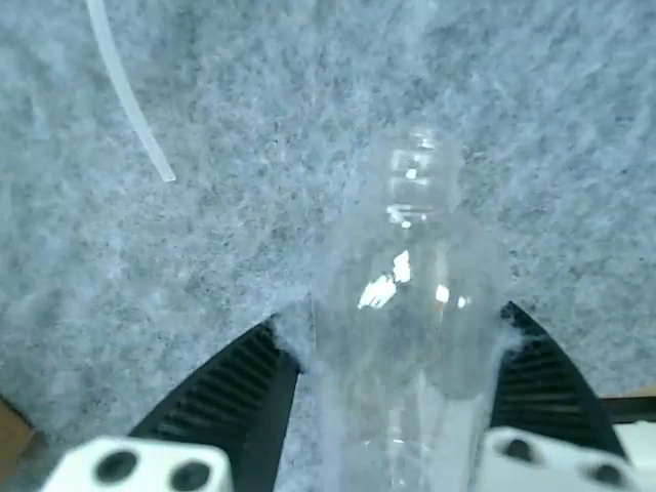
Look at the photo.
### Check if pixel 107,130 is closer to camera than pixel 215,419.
No

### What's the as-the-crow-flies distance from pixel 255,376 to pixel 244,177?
4.8 cm

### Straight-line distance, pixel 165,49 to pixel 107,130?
2.4 cm

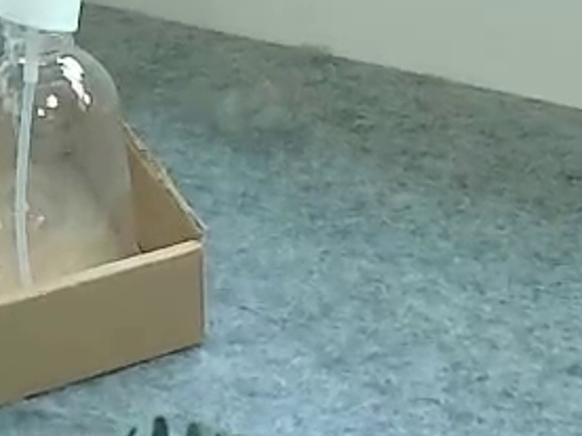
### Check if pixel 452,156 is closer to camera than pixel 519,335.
No

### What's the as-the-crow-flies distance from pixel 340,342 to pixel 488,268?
6.8 cm

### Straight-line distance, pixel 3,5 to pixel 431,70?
26.1 cm

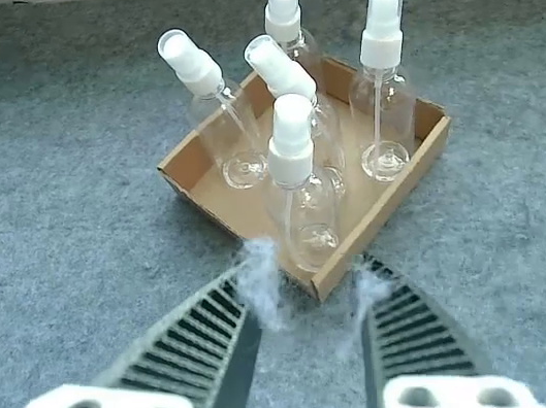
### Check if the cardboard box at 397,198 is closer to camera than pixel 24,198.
Yes

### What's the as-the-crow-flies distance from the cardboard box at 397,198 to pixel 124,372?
25.9 cm

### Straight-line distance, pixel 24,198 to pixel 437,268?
34.1 cm

